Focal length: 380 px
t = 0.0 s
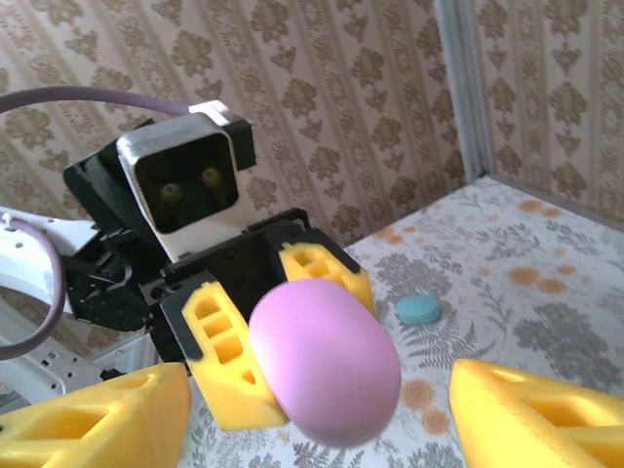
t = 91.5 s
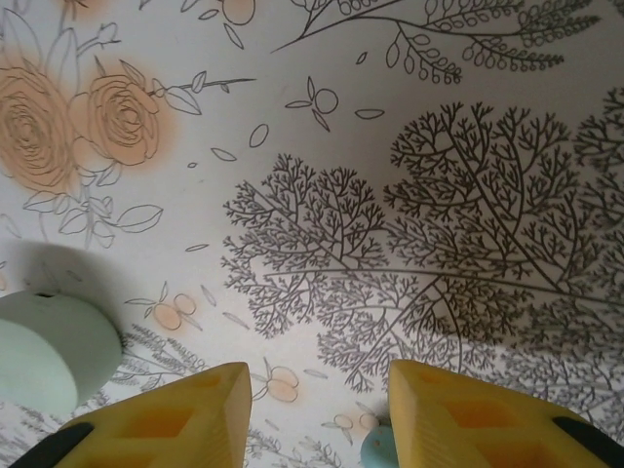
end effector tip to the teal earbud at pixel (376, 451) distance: 35 mm
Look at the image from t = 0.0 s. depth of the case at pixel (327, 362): 116 mm
